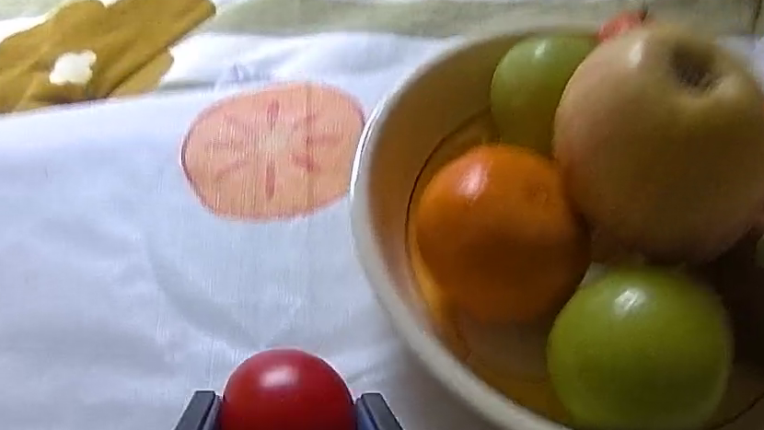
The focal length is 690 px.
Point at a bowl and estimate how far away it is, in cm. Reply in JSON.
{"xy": [434, 114], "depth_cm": 26.9}
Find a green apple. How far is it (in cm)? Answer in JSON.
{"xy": [639, 351], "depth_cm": 16.6}
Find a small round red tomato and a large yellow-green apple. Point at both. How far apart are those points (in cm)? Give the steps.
Small round red tomato: pixel (285, 405), depth ≈ 12.7 cm
Large yellow-green apple: pixel (665, 131), depth ≈ 16.3 cm
Gap in the image plane ≈ 11.9 cm
Depth gap = 16.3 - 12.7 = 3.6 cm
Straight-line distance = √(gap in the image plane² + depth gap²) = √(11.9² + 3.6²) = 12.4 cm
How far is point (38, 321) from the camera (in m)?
0.26
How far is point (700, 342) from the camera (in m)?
0.16
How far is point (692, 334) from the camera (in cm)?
16.2
